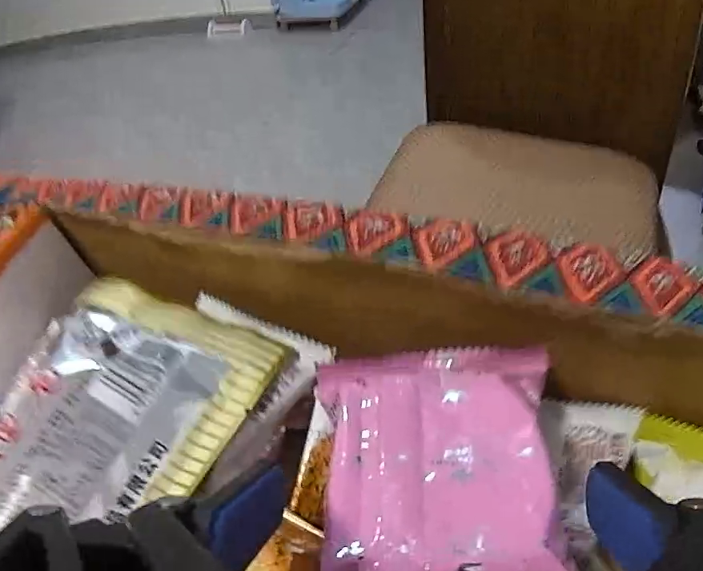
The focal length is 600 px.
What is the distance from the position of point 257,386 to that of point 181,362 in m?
0.029

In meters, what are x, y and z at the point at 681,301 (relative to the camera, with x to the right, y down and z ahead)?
(0.151, 0.005, 0.244)

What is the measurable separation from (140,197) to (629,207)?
22.93 inches

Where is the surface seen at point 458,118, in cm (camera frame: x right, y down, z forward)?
(15.2, -24.8, 84.9)

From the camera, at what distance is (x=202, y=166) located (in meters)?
1.755

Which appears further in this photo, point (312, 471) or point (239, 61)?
point (239, 61)

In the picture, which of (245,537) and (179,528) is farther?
(245,537)

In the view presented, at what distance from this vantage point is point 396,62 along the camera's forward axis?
205.7 centimetres

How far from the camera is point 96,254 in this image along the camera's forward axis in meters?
0.250

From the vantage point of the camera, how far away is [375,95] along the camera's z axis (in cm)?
189.7

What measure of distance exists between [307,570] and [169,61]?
2.590 m

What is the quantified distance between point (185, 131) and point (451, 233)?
1809mm

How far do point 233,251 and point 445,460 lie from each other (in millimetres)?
108

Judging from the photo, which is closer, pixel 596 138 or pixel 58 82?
pixel 596 138

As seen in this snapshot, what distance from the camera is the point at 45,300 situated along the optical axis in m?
0.235

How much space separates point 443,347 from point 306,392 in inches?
1.96

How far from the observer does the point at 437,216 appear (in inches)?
28.32

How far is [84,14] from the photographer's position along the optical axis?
8.819ft

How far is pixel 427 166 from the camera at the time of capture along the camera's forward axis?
0.782 metres

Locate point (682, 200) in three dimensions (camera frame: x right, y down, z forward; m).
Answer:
(0.869, -0.242, 1.401)

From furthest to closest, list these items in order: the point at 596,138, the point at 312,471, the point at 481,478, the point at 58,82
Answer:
the point at 58,82 > the point at 596,138 > the point at 312,471 > the point at 481,478

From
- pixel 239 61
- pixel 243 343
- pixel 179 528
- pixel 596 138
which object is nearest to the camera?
pixel 179 528

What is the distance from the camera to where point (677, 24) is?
62.4 cm
